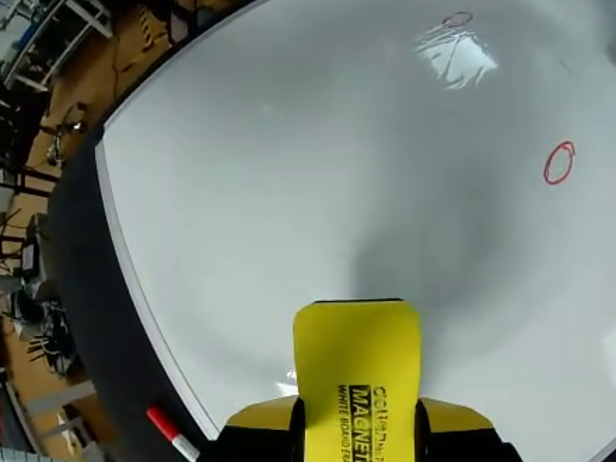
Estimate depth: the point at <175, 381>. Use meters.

0.214 meters

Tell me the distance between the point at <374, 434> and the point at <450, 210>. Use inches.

5.7 inches

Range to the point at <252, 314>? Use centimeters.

20.2 centimeters

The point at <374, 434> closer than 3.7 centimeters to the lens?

No

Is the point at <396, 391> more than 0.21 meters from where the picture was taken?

No

